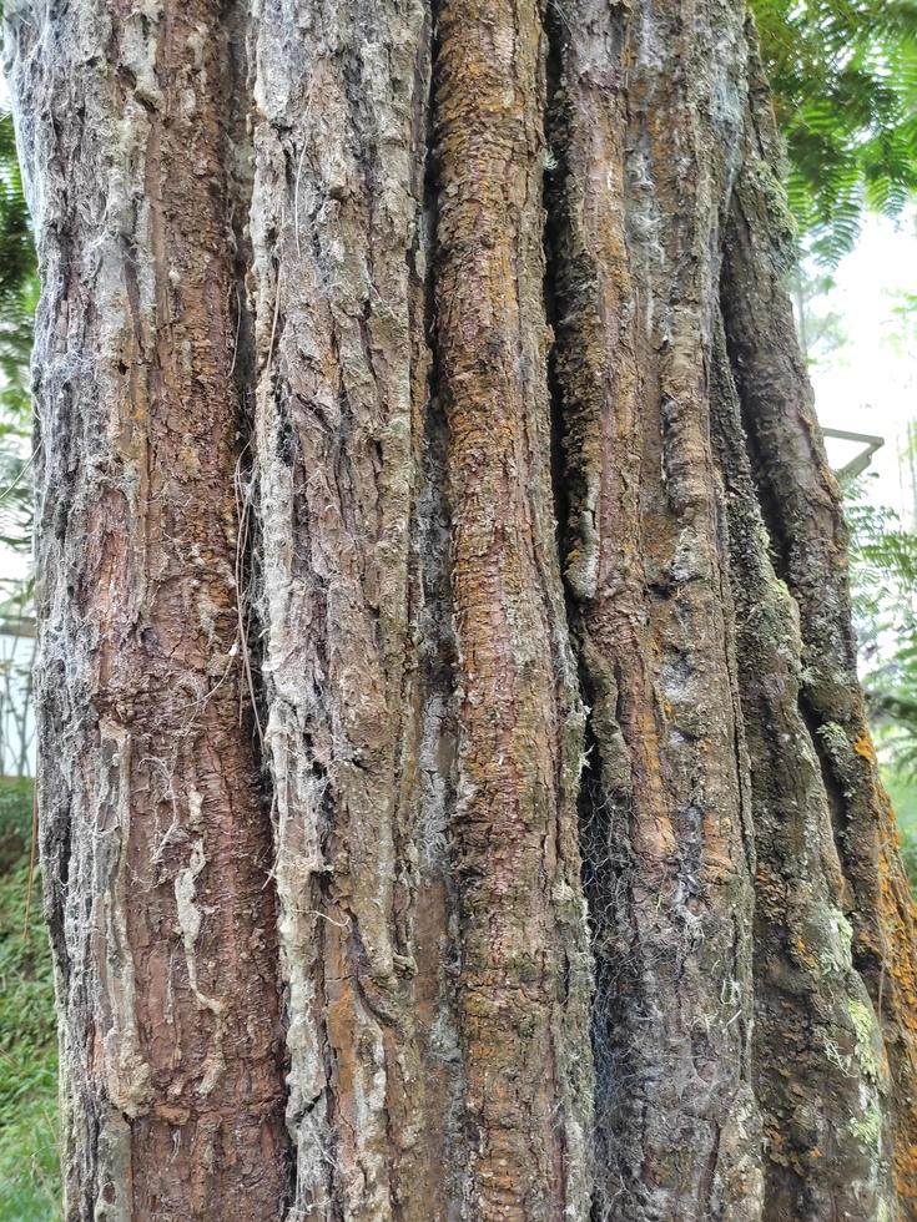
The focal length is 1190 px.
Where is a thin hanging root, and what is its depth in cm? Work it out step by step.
Pixel: (241, 594)
Opposite edges: (246, 442), (261, 746)
Span in pixels = sqrt((261 - 246)^2 + (746 - 442)^2) = 304 px
True span: about 22.0 cm
Distance = focal length * true span / span in pixels = 1190 * 22.0 / 304 = 86.1 cm
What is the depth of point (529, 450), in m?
0.89
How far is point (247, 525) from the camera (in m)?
0.86
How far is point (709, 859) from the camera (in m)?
0.89
